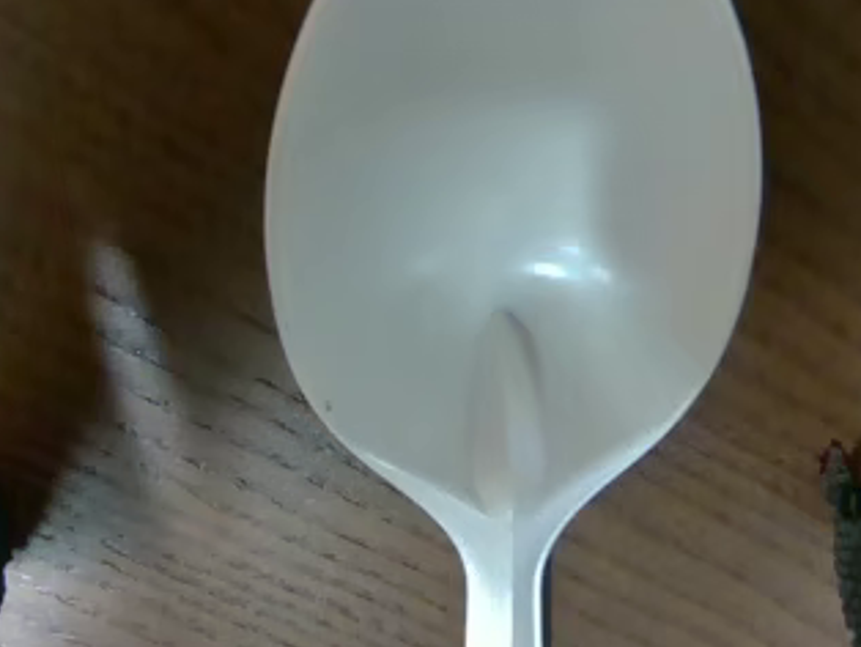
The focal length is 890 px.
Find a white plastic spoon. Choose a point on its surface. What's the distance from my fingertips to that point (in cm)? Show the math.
Where the fingertips would meet: at (402, 531), depth ≈ 9.5 cm
White plastic spoon: at (516, 149), depth ≈ 7.2 cm
Ahead = object depth - fingertip depth = 7.2 - 9.5 = -2.3 cm
Right of the fingertips ≈ 0.9 cm
Down from the fingertips ≈ -3.9 cm
Distance = √(ahead² + right² + down²) = √((-2.3)² + 0.9² + (-3.9)²) = 4.6 cm
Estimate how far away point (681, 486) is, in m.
0.10
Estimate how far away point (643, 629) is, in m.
0.11
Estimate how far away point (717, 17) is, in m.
0.07
